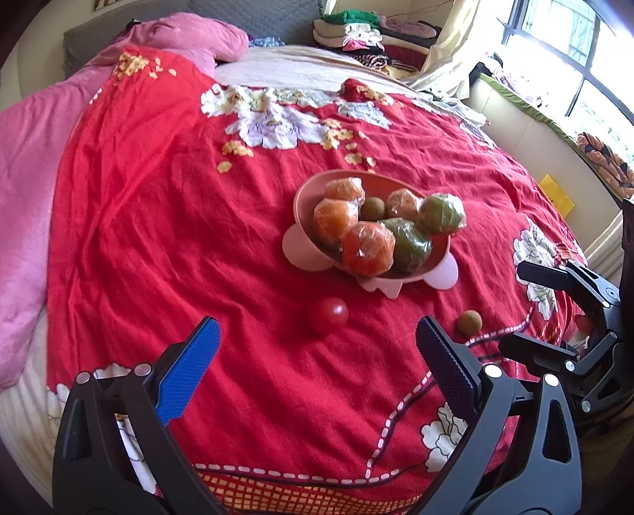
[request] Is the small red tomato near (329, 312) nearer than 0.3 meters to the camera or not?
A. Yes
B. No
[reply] A
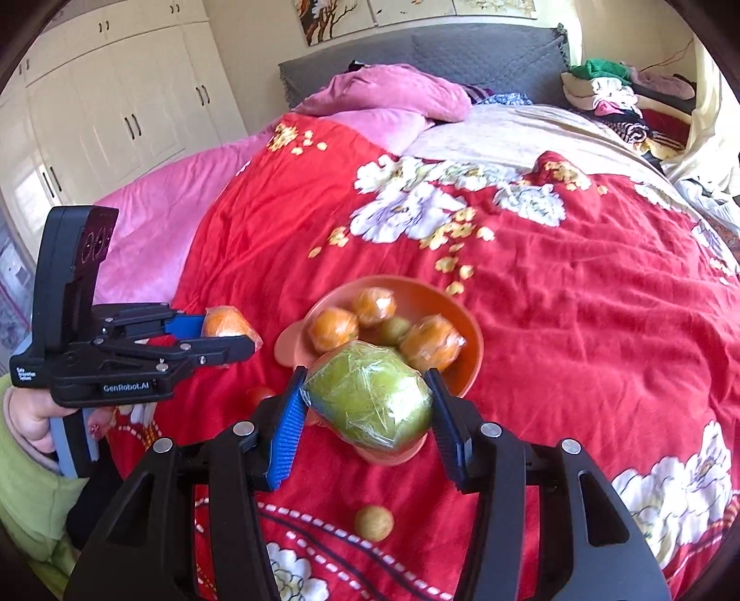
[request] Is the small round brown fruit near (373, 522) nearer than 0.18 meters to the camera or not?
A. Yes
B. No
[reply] A
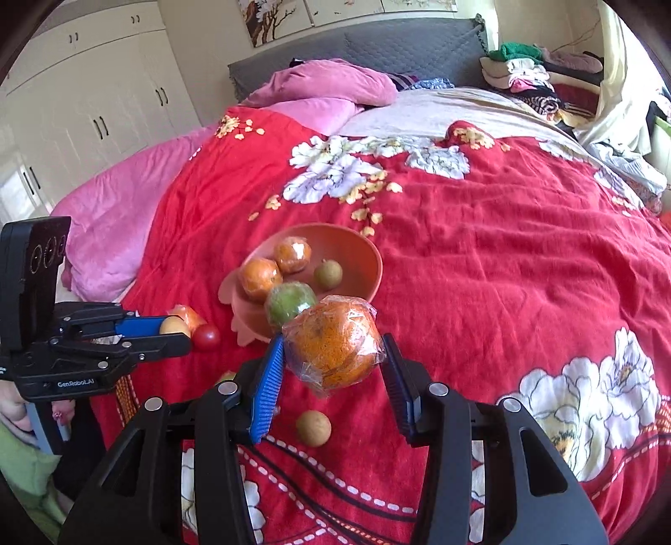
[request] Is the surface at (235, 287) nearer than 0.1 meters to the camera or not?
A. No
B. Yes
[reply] A
